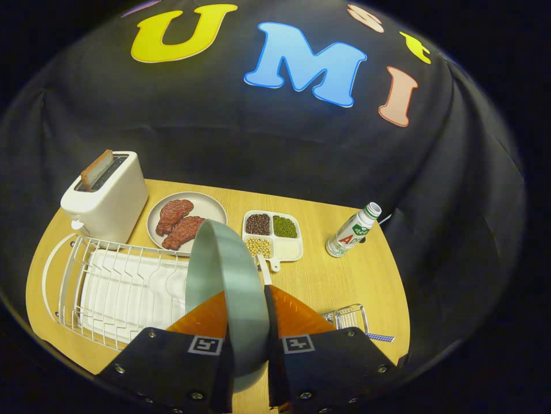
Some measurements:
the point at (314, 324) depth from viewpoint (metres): 0.080
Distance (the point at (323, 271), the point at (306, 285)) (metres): 0.072
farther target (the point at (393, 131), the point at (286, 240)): point at (393, 131)
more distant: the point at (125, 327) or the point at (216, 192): point at (216, 192)
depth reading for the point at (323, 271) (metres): 0.445
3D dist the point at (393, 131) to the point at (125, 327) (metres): 1.007
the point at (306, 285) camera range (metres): 0.401
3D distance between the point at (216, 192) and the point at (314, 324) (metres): 0.516
